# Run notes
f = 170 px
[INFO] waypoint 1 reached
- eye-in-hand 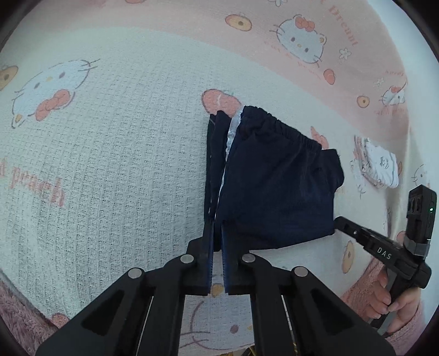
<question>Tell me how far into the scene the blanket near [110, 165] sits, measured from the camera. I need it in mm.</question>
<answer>It's about 122 millimeters away.</answer>
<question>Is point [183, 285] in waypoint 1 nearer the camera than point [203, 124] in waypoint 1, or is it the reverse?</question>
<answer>Point [183, 285] in waypoint 1 sits closer.</answer>
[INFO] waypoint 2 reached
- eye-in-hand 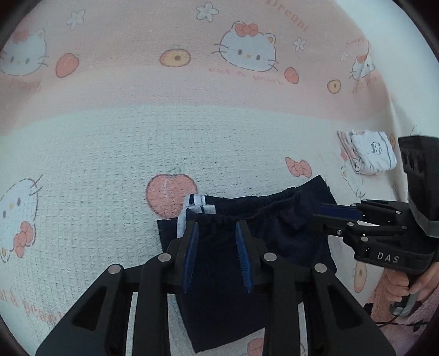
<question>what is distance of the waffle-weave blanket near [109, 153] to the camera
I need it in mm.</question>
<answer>About 159 millimeters from the camera.</answer>
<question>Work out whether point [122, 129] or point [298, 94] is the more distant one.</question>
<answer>It's point [298, 94].</answer>
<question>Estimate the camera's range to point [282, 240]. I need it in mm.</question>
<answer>Estimated at 158 millimeters.</answer>
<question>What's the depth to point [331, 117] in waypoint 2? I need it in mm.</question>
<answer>I'd say 382 millimeters.</answer>
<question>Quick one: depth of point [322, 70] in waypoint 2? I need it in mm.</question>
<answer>Depth: 410 millimeters.</answer>
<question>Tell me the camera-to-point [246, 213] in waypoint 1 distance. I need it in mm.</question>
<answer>About 135 millimeters from the camera.</answer>
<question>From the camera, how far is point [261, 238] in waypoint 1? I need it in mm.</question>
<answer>That's 140 millimeters.</answer>
